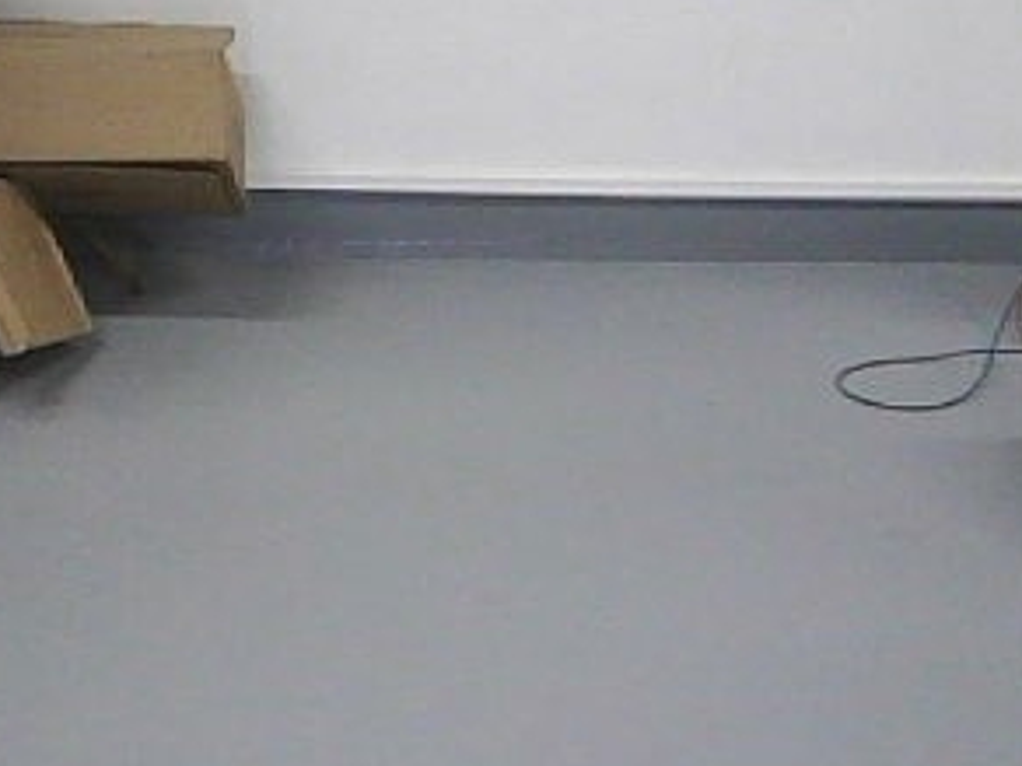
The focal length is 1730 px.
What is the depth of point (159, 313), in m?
2.528
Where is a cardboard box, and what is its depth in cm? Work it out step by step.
Pixel: (103, 117)
Edge pixels: (43, 22), (43, 204)
Size in pixels = 204 − 22 = 182 px
True size ≈ 25.4 cm
Distance = focal length × true size / size in pixels = 1730 × 25.4 / 182 = 241.4 cm
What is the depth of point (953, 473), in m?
2.142
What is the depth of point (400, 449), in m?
2.163
